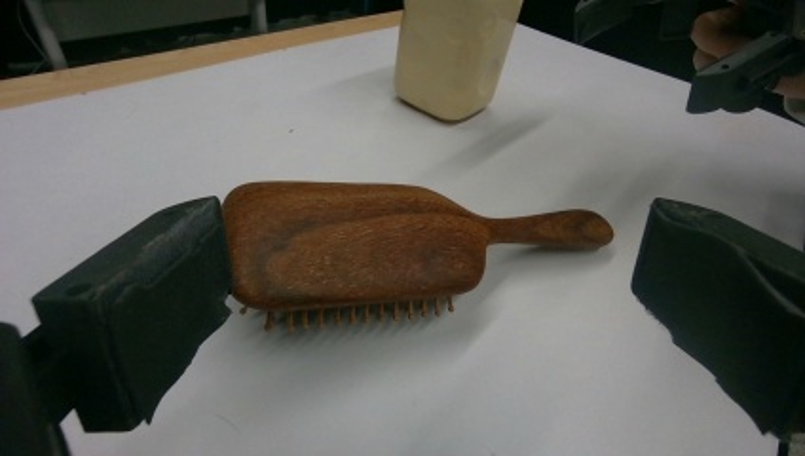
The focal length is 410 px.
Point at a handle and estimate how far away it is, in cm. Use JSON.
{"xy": [578, 228], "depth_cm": 25.8}
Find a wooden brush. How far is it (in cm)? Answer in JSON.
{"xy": [365, 251], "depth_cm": 18.8}
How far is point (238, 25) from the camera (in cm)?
198.4
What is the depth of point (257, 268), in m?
0.167
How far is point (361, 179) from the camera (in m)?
0.304
